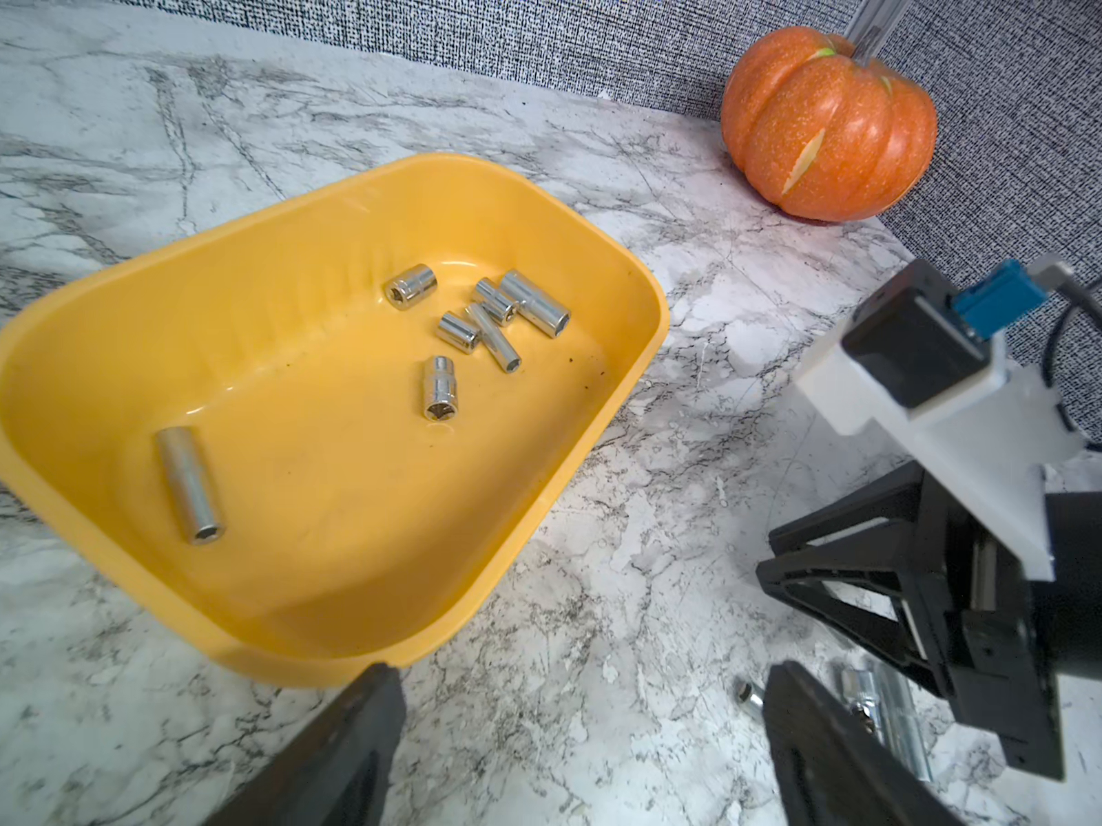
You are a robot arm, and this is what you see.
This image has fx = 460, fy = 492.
Operator: Were the orange pumpkin @ (830, 127) exchanged with an item placed at the very middle of the picture, in which direction, left or right, would the orange pumpkin @ (830, 127) be carried?
Robot: left
Operator: When the slim socket @ (186, 474) is dragged toward the photo's centre, which side of it leads, left or right?
Robot: right
Operator: If the camera's view of one object were obstructed by the other after lining them up, which would be doing the obstructing, the orange pumpkin @ (830, 127) or the chrome socket @ (541, 308)?
Robot: the chrome socket
Operator: If you're looking at the orange pumpkin @ (830, 127) in the image and want to look at the slim socket @ (186, 474) next, which way do you shift your gaze, right or left?
Robot: left
Operator: With equal real widths, which would appear narrower in the image: the slim socket @ (186, 474) or the orange pumpkin @ (830, 127)?
Robot: the orange pumpkin
Operator: Cutting a taut straight cable from the camera to each object, which object, the slim socket @ (186, 474) or the chrome socket @ (541, 308), gets the shorter cable?
Robot: the slim socket
